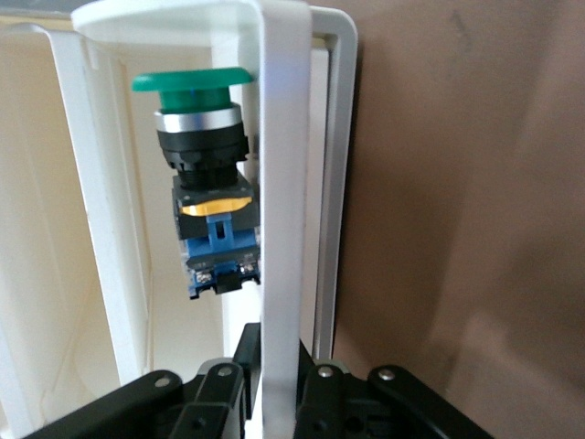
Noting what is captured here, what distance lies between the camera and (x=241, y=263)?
13.4cm

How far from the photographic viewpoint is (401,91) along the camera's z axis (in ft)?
0.59

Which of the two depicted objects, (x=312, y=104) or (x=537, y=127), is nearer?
(x=537, y=127)

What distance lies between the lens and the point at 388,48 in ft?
0.61

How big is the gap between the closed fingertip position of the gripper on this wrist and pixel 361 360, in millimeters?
102

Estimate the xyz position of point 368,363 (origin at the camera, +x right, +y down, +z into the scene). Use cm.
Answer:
(4.9, 9.3, 23.3)

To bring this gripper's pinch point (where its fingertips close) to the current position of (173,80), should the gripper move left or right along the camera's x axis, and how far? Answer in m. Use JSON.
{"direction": "left", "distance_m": 0.027}

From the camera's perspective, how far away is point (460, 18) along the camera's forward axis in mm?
140

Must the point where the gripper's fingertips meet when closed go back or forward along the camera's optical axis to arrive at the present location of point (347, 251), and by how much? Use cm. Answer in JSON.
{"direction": "forward", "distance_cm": 8.6}

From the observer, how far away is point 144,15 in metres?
0.12

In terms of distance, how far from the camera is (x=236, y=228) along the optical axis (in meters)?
0.13

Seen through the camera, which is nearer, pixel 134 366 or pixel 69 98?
pixel 69 98

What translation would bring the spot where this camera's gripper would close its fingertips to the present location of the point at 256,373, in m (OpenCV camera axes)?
(-0.005, -0.005, -0.030)

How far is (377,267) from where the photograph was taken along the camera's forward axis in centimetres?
21.5

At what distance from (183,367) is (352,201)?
20.7cm

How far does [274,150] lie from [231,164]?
3.3 cm

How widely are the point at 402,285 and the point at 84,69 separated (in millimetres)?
197

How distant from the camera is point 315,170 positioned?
0.24m

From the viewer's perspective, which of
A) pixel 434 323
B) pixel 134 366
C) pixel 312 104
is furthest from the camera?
pixel 134 366

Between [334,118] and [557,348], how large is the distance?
0.17m

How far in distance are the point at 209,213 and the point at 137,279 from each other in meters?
0.17

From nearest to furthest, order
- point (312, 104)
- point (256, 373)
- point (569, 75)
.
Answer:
point (569, 75) → point (256, 373) → point (312, 104)

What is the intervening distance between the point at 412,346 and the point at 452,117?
0.381ft

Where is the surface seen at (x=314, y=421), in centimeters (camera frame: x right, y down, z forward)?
(0.5, 4.9, 8.7)

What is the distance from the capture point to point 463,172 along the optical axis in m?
0.14

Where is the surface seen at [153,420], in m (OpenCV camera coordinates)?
(-0.042, 0.059, 0.105)

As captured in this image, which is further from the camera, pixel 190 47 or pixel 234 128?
pixel 190 47
